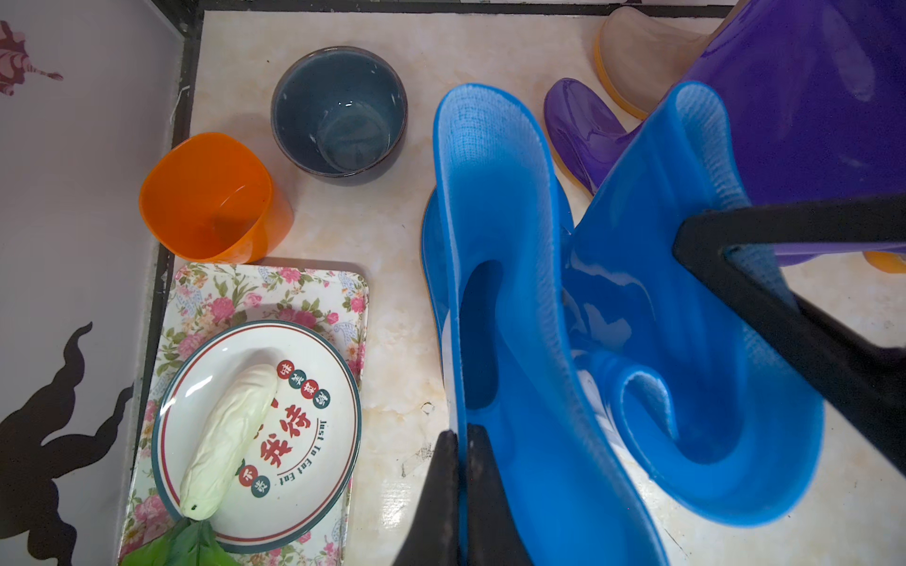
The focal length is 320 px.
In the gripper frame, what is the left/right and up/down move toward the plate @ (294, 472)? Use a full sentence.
To line the gripper up with the plate @ (294, 472) in its own frame, it should move 16.6 cm to the left and 23.0 cm down.
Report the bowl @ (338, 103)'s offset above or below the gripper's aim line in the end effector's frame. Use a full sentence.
The gripper's vertical error to the bowl @ (338, 103), expressed in its own frame, is 8.5 cm up.
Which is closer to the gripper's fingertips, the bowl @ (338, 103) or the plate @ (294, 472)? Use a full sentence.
Given the bowl @ (338, 103) and the plate, the closer one to the gripper is the plate.
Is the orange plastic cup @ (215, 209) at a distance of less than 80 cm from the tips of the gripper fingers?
Yep
